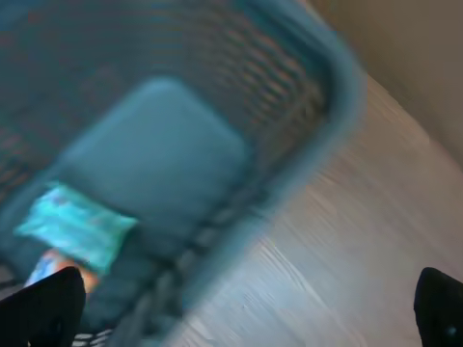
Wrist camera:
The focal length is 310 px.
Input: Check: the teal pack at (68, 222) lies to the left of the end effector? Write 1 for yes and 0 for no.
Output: 1
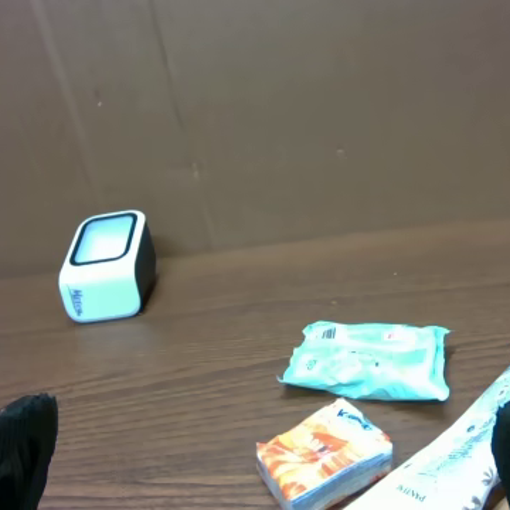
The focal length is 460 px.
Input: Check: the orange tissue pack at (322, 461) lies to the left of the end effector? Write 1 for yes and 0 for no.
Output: 0
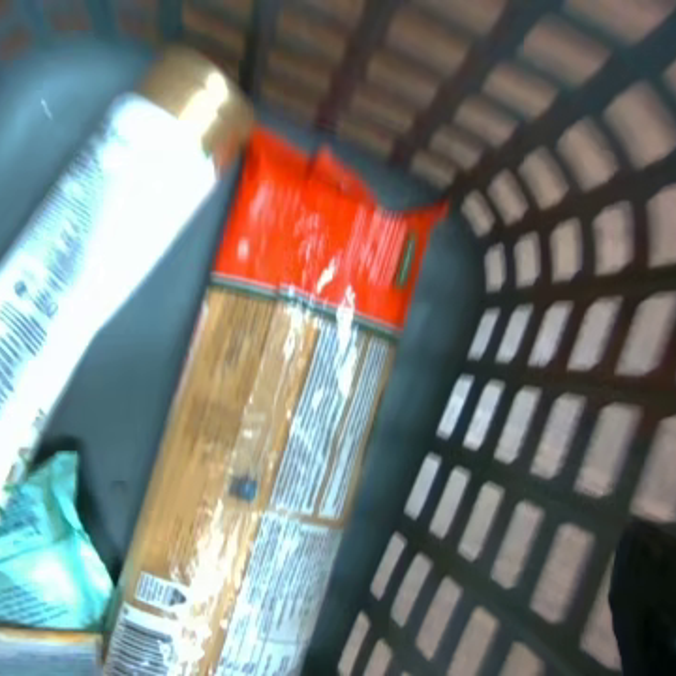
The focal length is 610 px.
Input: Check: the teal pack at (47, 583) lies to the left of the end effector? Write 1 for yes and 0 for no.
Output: 1
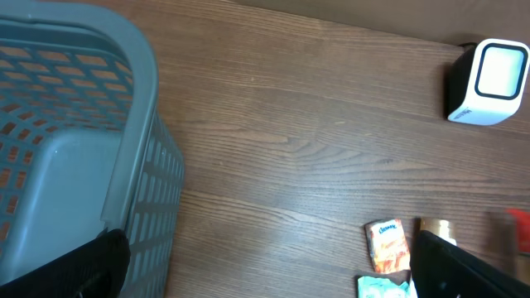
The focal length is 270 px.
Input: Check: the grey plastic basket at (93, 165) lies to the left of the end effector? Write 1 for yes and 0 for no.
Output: 1
